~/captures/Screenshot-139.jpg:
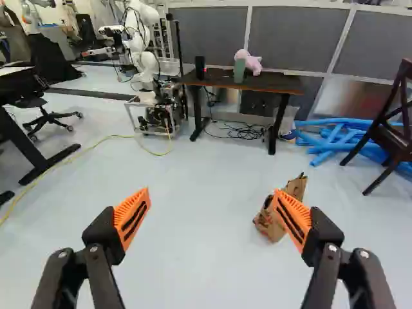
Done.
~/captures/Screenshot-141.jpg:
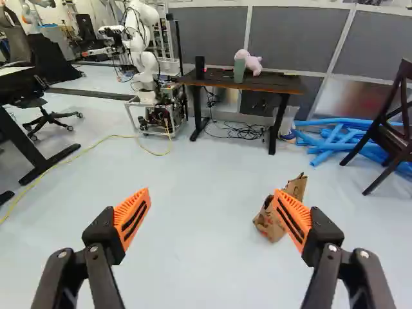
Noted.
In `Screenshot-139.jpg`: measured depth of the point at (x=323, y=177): 1.3 metres
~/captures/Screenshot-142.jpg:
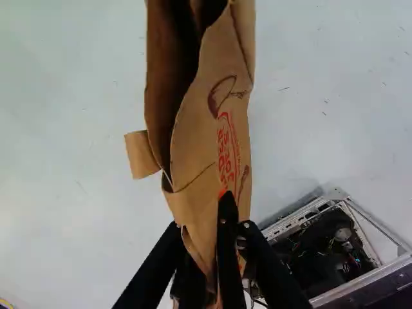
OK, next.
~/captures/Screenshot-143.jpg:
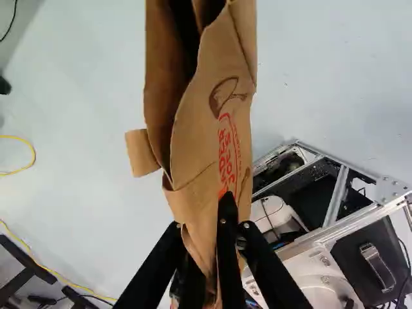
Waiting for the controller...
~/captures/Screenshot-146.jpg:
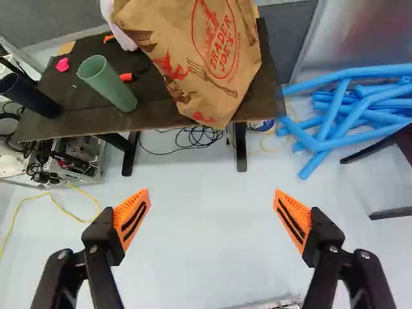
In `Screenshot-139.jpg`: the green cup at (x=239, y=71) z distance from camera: 1.2 metres
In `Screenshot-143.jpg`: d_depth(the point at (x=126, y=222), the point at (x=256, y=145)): 0.2 metres
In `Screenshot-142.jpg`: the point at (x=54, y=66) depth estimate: 0.5 metres
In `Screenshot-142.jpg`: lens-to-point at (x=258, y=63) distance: 0.5 metres
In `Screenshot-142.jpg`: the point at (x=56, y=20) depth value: 0.4 metres
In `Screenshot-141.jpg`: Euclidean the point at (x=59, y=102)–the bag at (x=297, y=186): 4.0 metres
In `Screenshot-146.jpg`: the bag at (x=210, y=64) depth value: 0.4 metres
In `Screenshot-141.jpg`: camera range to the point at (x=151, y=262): 0.9 metres
